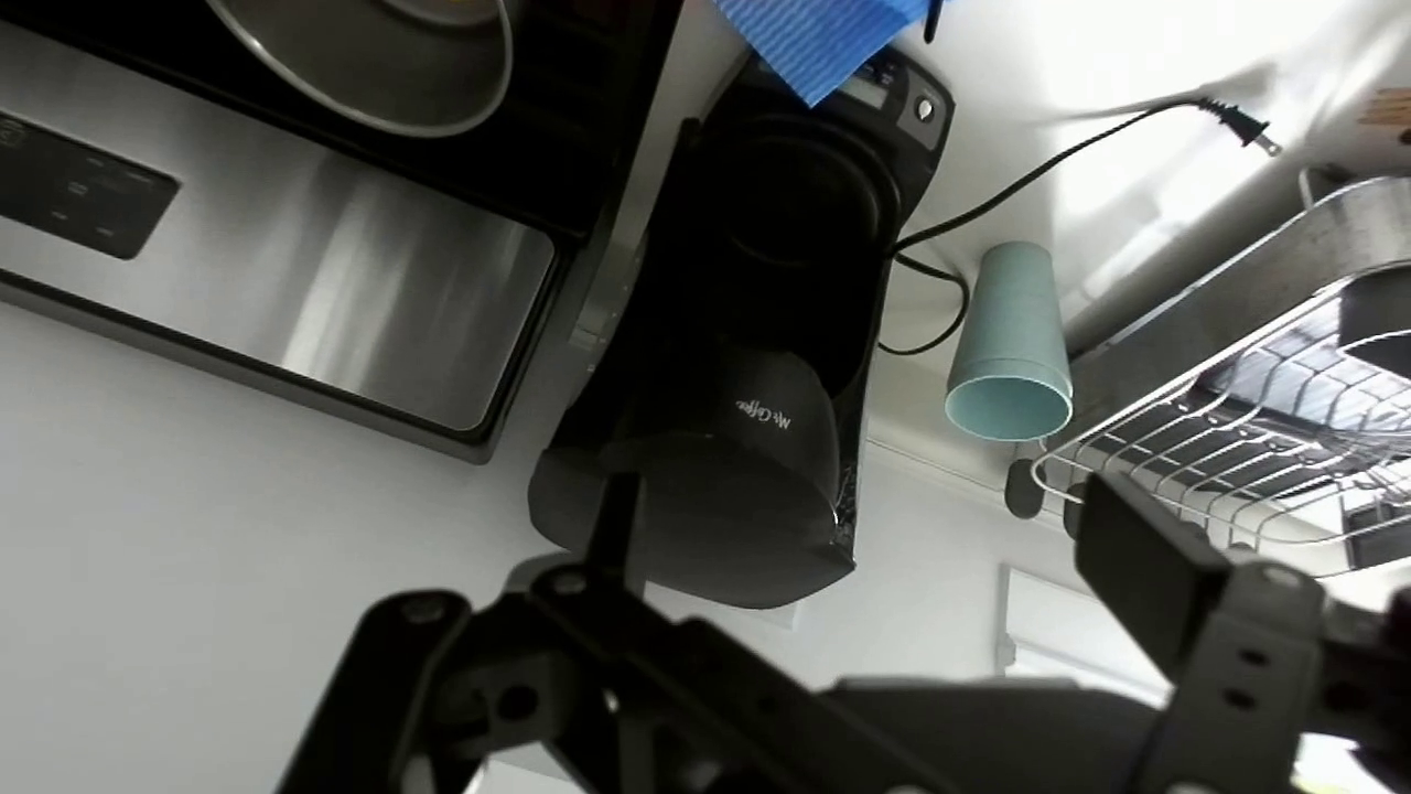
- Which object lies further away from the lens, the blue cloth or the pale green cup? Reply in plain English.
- Between the blue cloth and the pale green cup, the object deeper in the scene is the pale green cup.
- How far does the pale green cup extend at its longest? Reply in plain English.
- Along its longest axis, the pale green cup measures 16.4 centimeters.
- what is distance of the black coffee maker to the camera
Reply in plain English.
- From where the picture was taken, the black coffee maker is about 42.7 centimeters away.
